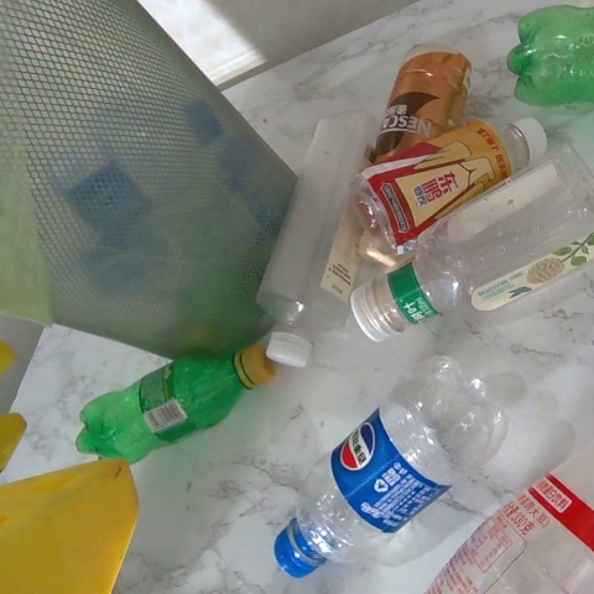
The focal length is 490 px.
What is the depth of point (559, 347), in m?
0.285
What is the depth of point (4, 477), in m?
0.547
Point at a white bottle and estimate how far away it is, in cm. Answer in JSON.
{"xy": [546, 543], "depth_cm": 20.5}
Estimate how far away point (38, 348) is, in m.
0.631
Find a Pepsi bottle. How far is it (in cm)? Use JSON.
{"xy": [438, 427], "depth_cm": 24.0}
